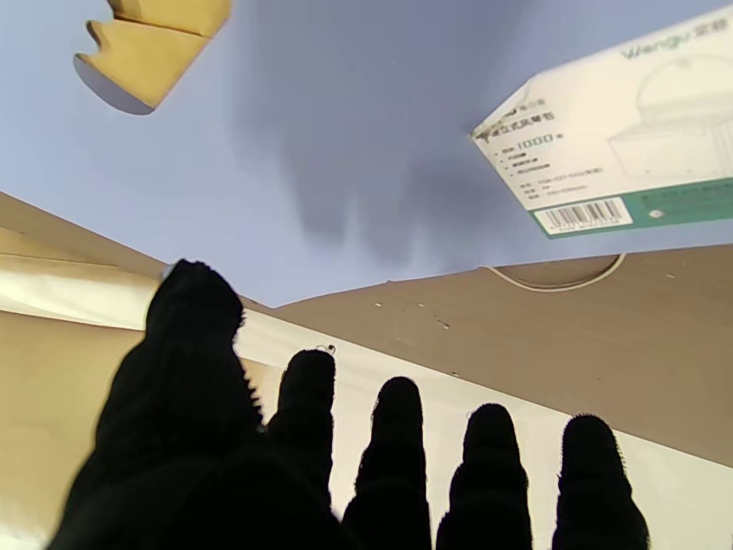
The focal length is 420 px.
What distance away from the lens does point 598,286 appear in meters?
0.228

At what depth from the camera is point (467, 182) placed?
188 mm

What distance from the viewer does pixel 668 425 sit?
38.9 cm

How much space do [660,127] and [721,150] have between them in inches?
0.90

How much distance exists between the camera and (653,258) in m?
0.193

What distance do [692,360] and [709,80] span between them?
22.1 centimetres

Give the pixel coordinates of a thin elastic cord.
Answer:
(551, 289)

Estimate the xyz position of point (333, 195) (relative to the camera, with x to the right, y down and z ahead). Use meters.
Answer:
(-0.017, -0.043, 0.229)

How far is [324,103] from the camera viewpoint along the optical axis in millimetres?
175

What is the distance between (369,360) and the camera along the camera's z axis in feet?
1.573

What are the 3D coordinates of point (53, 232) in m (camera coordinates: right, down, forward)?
(-0.367, -0.050, 0.512)

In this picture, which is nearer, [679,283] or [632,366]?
[679,283]

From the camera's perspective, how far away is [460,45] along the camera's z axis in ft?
0.443

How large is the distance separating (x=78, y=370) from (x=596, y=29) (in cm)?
55.1

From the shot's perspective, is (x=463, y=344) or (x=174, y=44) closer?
(x=174, y=44)

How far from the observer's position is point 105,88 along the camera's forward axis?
20.6cm

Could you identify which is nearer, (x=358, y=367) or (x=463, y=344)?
(x=463, y=344)

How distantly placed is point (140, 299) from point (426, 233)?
1.377 feet
